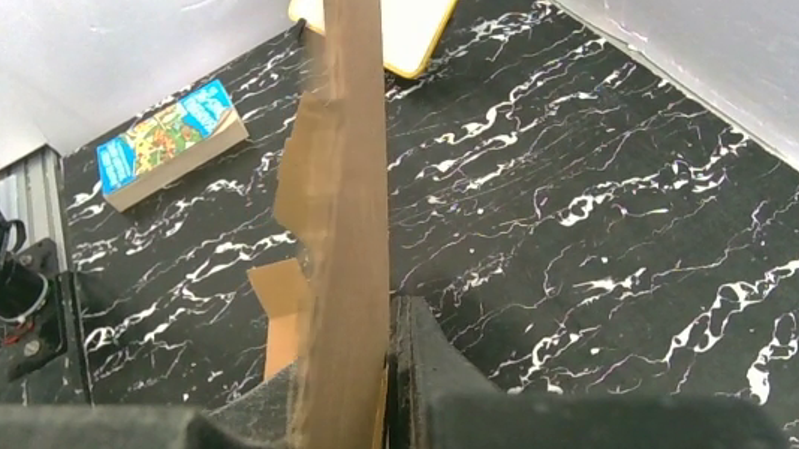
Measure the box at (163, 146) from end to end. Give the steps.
True size ≈ 19.7 cm
Opposite edges: (102, 183), (232, 106)
Apparent size = √((232 − 102)² + (183 − 106)²) = 151 px
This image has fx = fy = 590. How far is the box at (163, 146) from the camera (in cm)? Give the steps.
Depth = focal length × true size ÷ apparent size = 590 × 19.7 ÷ 151 = 77.0 cm
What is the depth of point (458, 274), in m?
0.57
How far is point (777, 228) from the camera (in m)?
0.51
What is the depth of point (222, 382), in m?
0.57
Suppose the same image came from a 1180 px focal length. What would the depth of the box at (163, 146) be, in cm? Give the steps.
Depth = focal length × true size ÷ apparent size = 1180 × 19.7 ÷ 151 = 153.9 cm
